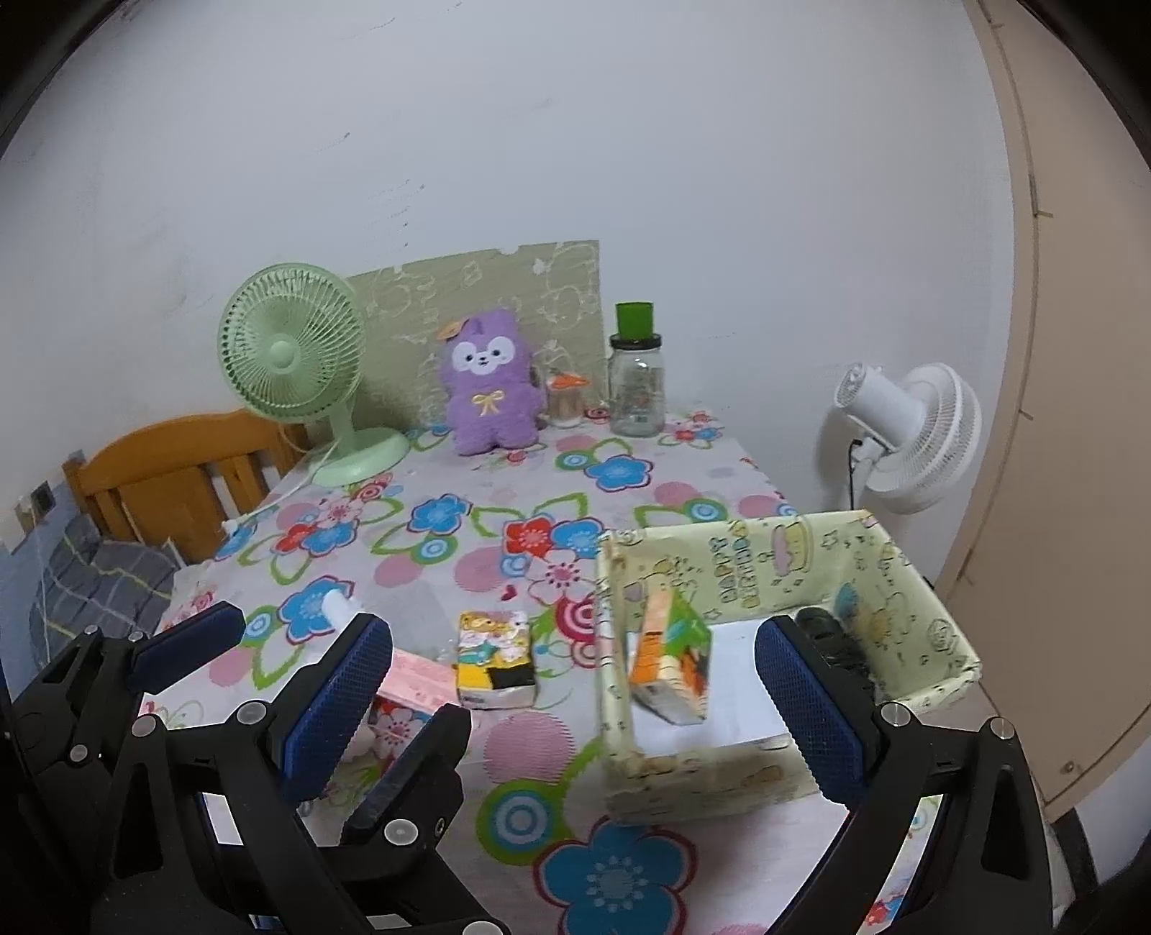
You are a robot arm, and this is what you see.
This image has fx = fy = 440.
Q1. If the picture were mirrored top-to-bottom, would the pink pack located at <414, 680> then sit nearer the top edge than the purple plush?
A1. yes

Q2. Relative to the purple plush, does the pink pack located at <414, 680> belong to the background or the foreground of the shot?
A2. the foreground

Q3. In a y-up frame laid over the photo, is the y component of the offset vector from the purple plush toward the pink pack located at <414, 680> positive or negative?
A3. negative

Q4. Someone mistakenly called the smaller of these two the bigger one. Which did they call bigger, the purple plush or the yellow tissue pack located at <497, 659>?
A4. the yellow tissue pack

Q5. If the image were rotated by four quarter turns, would the pale green paper box located at <756, 547> sit on the right or left?
A5. right

